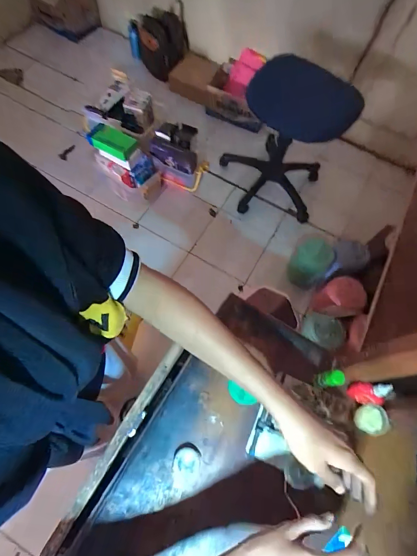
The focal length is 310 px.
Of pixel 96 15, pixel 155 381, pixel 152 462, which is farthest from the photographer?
pixel 96 15

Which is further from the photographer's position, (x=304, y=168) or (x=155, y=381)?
(x=304, y=168)

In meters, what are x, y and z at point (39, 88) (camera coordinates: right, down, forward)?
(-0.812, -0.909, 1.492)

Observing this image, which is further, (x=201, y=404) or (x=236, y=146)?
(x=236, y=146)

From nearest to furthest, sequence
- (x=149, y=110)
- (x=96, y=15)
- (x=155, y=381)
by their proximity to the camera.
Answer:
(x=155, y=381), (x=149, y=110), (x=96, y=15)

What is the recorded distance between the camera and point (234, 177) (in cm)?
150.9

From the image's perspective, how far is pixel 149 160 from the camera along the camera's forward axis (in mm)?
1354

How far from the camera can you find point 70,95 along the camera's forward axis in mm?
1478

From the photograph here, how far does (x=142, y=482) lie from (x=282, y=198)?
1340mm

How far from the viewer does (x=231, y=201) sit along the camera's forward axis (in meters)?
1.510

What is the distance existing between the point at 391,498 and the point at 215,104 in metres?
1.634

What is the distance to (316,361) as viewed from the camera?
50.4cm

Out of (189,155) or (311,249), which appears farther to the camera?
(311,249)

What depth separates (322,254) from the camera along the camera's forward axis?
1.433 meters

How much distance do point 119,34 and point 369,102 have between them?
4.288 feet

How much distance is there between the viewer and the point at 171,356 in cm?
49.5

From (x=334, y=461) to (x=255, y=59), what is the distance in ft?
5.579

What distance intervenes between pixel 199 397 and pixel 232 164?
1263 mm

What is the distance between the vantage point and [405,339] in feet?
1.183

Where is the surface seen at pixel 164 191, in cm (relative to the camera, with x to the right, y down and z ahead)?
(-20.3, -40.3, 144.3)

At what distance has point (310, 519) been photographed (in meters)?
0.323

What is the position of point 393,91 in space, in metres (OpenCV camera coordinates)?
(0.763, -0.767, 1.283)

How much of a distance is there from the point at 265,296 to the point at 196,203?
0.684m
